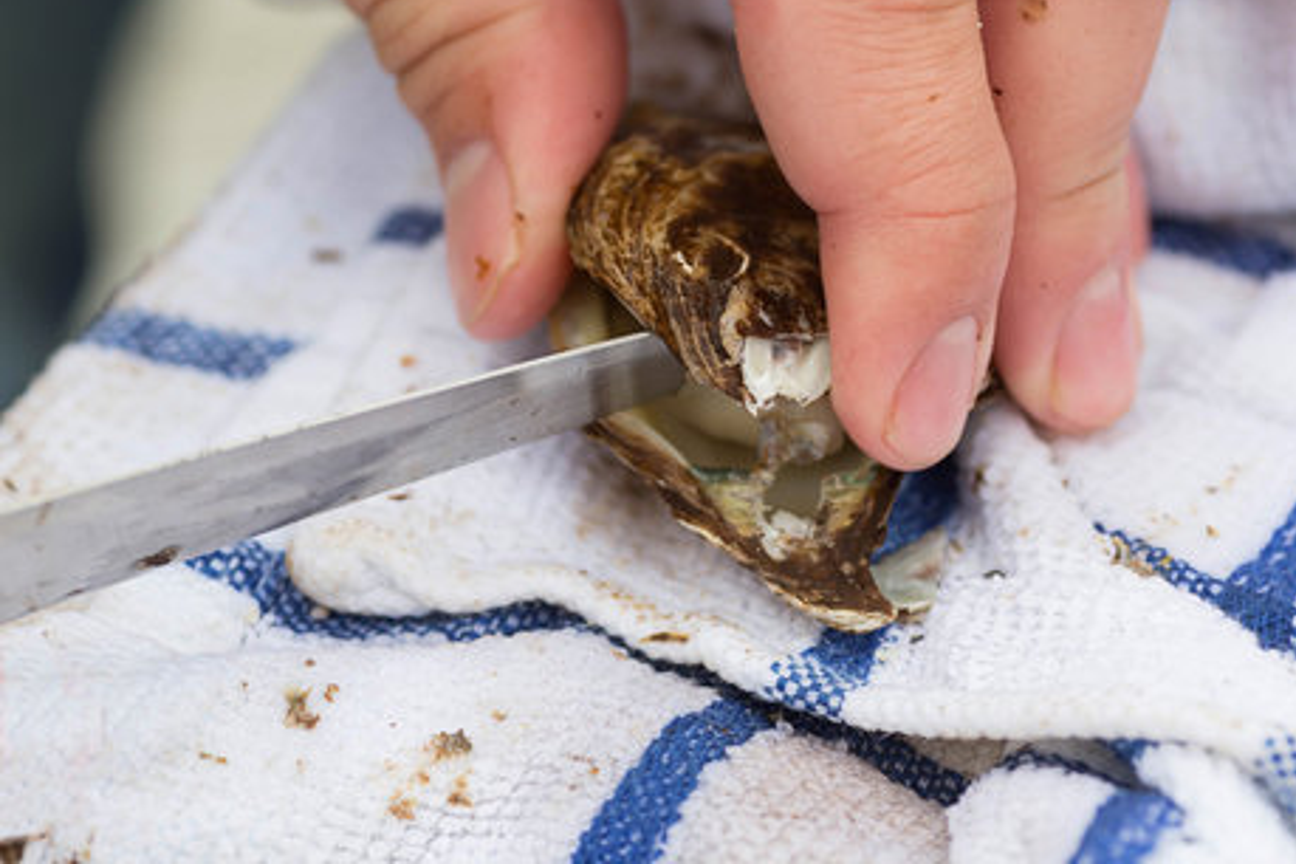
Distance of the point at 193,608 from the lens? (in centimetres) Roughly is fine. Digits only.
23
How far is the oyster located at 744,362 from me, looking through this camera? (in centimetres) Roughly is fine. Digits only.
22
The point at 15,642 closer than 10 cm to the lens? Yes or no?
No
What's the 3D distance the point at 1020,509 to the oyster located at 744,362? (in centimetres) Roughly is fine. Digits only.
3
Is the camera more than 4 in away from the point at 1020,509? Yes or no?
Yes
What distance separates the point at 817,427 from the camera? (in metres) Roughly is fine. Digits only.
0.23
